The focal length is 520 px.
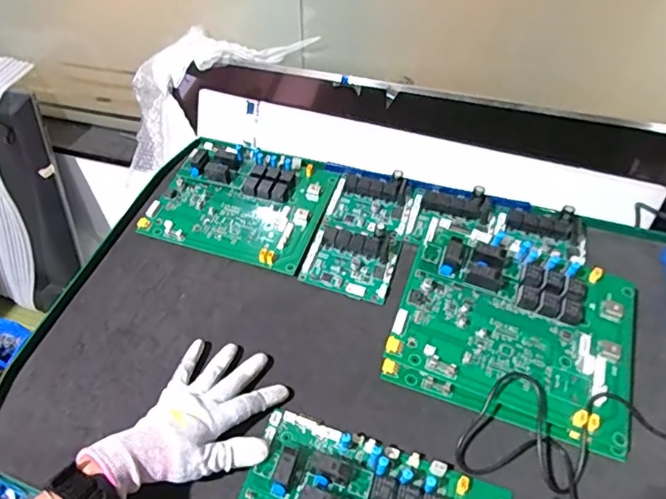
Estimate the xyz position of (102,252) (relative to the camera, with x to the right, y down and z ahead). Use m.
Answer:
(-0.272, 0.003, 0.577)

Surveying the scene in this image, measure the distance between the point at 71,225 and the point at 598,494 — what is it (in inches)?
52.81

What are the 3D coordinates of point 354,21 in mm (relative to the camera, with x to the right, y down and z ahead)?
(33, -403, 924)

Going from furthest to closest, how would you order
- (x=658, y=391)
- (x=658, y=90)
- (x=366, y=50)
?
(x=658, y=90) > (x=366, y=50) > (x=658, y=391)

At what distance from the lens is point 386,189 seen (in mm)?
637

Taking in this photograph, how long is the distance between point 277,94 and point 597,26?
0.614 metres

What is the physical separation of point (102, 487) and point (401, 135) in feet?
2.561

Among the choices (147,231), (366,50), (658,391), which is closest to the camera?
(658,391)

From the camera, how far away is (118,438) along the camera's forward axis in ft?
1.248

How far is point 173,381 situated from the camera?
0.468 metres

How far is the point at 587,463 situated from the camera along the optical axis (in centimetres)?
46.0

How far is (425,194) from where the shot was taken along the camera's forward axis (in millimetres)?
636

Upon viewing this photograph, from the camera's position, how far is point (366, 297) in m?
0.554

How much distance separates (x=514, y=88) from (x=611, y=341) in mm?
683

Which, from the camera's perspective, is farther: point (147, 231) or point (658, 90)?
point (658, 90)

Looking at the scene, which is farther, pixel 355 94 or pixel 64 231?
pixel 64 231

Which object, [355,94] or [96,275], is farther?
[355,94]

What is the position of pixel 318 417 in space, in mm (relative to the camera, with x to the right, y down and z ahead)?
(-15, 151, 468)

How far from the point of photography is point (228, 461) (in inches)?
16.27

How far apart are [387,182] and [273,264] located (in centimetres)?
18.0

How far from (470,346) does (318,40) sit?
2.205ft

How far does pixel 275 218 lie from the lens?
613mm

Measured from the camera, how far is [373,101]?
0.946 meters
